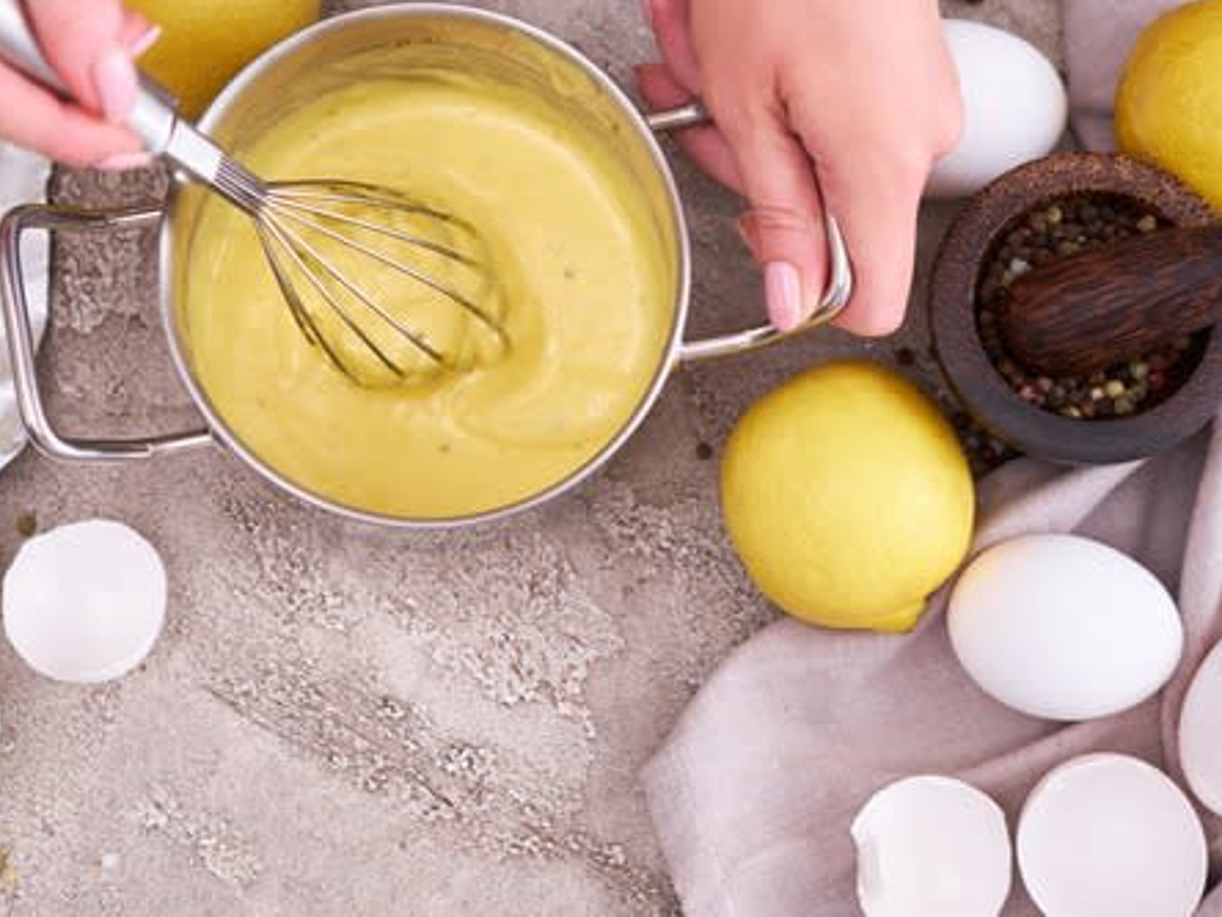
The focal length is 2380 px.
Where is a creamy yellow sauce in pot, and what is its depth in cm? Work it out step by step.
Location: (538, 265)
Opposite edges: (207, 397), (659, 216)
Size in pixels = sqrt((659 - 207)^2 + (397 - 216)^2) = 487 px
Real size: about 11.3 cm
Distance from the camera = focal length * real size / size in pixels = 2380 * 11.3 / 487 = 55.2 cm
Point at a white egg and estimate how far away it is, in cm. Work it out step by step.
Location: (1063, 626)
Opposite edges: (948, 604), (1179, 651)
Size in pixels = sqrt((1179 - 948)^2 + (651 - 604)^2) = 236 px
Real size: about 5.6 cm
Distance from the camera = focal length * real size / size in pixels = 2380 * 5.6 / 236 = 56.5 cm
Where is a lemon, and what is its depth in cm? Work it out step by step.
Location: (846, 497)
Opposite edges: (807, 370), (893, 631)
Size in pixels = sqrt((893 - 807)^2 + (631 - 370)^2) = 275 px
Real size: about 6.5 cm
Distance from the camera = focal length * real size / size in pixels = 2380 * 6.5 / 275 = 56.3 cm
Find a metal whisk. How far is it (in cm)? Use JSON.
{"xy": [306, 227], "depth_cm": 54.5}
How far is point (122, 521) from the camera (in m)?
0.615
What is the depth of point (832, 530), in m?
0.554
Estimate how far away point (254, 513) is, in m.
0.614
